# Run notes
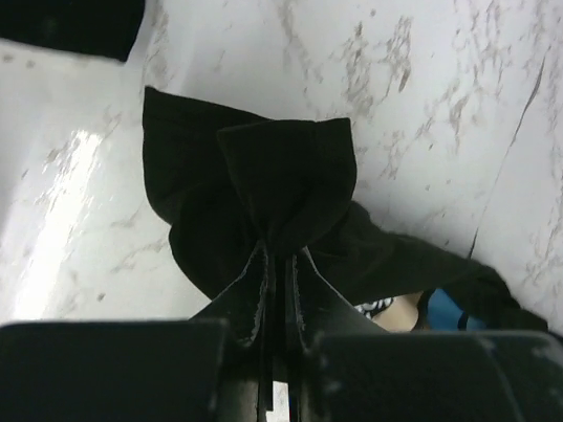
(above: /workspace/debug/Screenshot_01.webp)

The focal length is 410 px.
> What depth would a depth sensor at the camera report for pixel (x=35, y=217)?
0.29 m.
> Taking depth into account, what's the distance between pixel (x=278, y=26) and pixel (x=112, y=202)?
0.18 m.
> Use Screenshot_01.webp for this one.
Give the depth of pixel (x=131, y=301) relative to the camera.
0.32 m.
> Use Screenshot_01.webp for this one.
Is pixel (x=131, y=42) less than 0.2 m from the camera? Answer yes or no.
No.
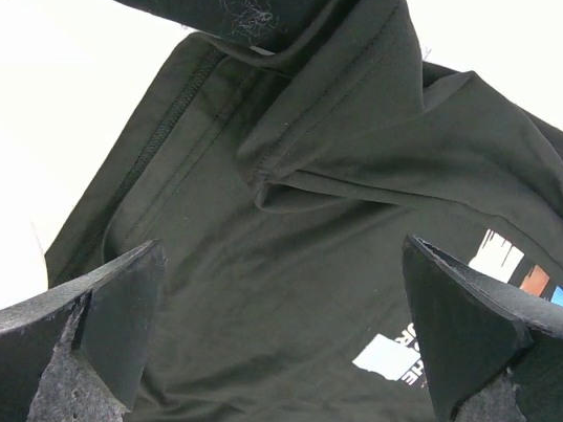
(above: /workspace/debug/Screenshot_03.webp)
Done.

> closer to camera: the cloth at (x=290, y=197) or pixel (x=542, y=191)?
The cloth at (x=290, y=197).
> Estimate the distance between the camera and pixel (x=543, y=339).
0.07 m.
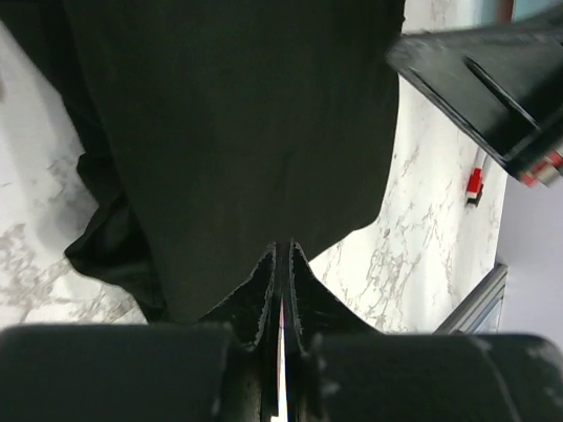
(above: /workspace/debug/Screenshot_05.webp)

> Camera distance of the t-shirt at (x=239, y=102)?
0.21 m.
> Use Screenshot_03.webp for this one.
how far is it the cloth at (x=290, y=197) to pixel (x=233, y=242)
0.05 m.
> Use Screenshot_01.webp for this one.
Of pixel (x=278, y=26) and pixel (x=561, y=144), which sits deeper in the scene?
Pixel (x=561, y=144).
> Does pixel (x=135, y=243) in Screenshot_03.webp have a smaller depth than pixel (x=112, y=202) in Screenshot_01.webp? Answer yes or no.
Yes.
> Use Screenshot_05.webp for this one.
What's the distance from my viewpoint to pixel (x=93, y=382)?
0.03 m.
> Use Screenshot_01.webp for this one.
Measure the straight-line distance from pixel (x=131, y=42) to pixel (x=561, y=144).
0.41 m.
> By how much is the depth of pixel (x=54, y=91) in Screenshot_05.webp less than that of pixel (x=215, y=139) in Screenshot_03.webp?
0.03 m.
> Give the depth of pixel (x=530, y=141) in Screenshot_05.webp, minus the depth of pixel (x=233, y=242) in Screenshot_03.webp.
-0.05 m.
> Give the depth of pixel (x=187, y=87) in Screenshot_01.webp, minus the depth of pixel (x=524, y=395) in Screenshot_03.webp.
0.22 m.
